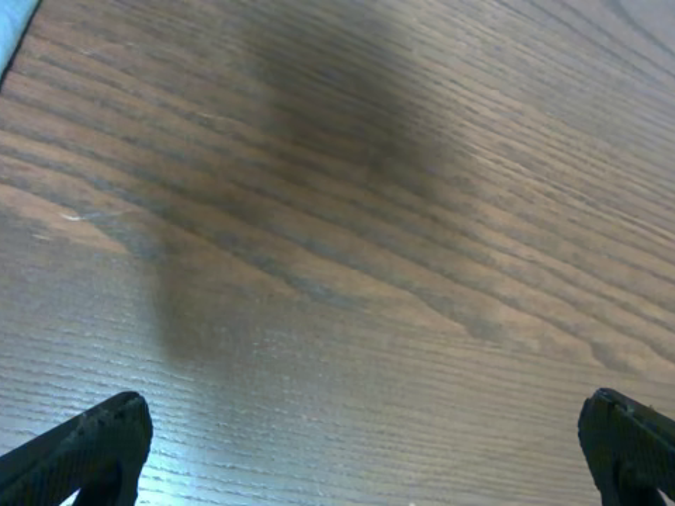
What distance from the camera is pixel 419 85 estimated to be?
23.7cm

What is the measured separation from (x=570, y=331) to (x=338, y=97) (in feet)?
0.577

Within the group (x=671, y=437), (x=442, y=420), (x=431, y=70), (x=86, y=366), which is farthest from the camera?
(x=431, y=70)

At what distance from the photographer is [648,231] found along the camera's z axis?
0.267 m

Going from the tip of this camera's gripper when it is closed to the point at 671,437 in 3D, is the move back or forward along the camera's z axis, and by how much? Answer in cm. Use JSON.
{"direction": "back", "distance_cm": 2.8}

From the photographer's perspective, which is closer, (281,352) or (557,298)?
(281,352)

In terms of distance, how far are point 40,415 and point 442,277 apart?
0.179 meters

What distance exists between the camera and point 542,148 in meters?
0.253

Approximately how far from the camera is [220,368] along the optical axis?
0.196 metres

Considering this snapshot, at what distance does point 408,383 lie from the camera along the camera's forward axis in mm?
216

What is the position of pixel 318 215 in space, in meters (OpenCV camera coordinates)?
(-0.008, -0.017, 0.215)

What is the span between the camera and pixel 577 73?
0.872 ft

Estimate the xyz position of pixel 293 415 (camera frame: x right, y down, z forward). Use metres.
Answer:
(-0.019, 0.071, 0.202)

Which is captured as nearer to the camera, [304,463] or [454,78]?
[304,463]

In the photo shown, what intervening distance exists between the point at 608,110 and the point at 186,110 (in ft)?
0.796

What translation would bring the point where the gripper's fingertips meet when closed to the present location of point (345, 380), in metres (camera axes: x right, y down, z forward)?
(-0.002, 0.024, 0.114)

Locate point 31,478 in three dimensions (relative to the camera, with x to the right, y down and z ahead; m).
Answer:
(-0.042, 0.031, 0.065)

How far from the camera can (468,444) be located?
0.220 meters

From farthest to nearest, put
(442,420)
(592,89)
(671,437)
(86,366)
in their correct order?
(592,89) → (442,420) → (86,366) → (671,437)

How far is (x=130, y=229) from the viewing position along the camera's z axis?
0.194 metres

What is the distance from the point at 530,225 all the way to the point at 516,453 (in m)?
0.120

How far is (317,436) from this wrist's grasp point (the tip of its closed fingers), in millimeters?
119

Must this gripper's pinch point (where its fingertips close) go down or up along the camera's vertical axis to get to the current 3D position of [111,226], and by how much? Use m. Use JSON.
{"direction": "up", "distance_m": 0.045}

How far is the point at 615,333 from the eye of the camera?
25.1cm

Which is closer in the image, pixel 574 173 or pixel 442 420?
pixel 442 420

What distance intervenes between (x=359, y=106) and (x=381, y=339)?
115 mm

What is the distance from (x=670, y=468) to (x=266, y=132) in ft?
0.627
